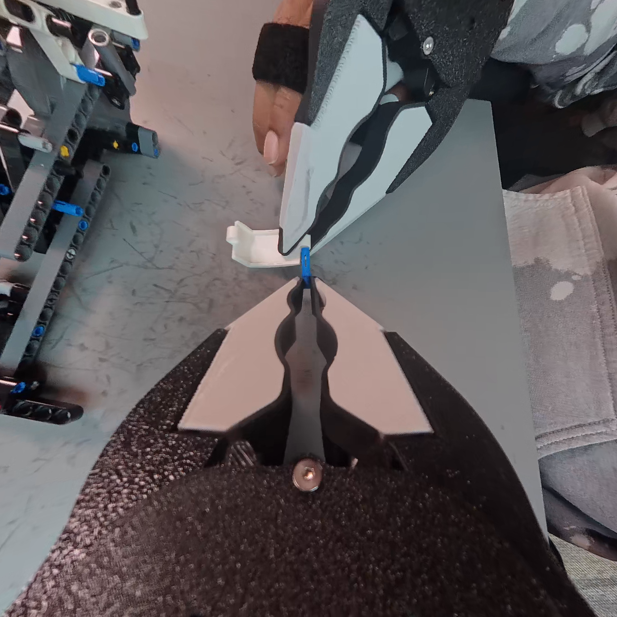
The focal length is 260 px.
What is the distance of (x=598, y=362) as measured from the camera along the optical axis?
0.537ft

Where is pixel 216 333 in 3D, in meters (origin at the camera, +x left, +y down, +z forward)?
(0.034, 0.009, 0.096)

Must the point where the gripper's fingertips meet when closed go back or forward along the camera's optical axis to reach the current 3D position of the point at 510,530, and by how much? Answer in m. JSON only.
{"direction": "back", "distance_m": 0.105}

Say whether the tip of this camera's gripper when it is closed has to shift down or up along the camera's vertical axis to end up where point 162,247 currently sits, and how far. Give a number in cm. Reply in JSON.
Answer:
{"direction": "up", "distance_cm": 2.1}

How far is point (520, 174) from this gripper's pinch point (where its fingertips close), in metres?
0.38

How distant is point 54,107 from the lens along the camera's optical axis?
0.12 metres

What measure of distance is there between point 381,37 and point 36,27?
0.418 feet

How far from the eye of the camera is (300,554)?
1.65 inches

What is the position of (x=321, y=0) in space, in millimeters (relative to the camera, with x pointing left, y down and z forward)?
(-5, -112, 94)

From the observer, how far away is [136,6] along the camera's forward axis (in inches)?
4.39

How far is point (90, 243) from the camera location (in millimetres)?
146

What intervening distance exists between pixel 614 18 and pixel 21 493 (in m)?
0.47

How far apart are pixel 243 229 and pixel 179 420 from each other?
4.49 inches

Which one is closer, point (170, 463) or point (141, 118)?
point (170, 463)

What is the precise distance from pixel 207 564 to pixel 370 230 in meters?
0.18

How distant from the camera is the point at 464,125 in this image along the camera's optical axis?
8.75 inches

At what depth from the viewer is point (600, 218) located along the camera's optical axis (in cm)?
18.2

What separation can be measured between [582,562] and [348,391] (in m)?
1.46

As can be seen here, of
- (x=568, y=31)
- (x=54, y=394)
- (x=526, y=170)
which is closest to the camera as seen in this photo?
(x=54, y=394)

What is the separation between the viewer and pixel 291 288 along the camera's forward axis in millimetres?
122

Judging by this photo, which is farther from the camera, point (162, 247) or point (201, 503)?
point (162, 247)

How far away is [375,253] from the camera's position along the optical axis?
0.18 meters

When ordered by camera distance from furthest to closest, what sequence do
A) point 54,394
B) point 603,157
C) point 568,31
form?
point 603,157 > point 568,31 > point 54,394

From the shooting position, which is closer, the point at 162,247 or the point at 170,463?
the point at 170,463

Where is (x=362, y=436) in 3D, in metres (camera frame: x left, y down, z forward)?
(-0.014, 0.033, 0.067)

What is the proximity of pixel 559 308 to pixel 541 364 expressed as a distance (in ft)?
0.14

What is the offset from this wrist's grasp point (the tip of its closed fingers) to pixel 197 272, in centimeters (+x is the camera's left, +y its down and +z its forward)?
(6.6, -0.7, 0.0)
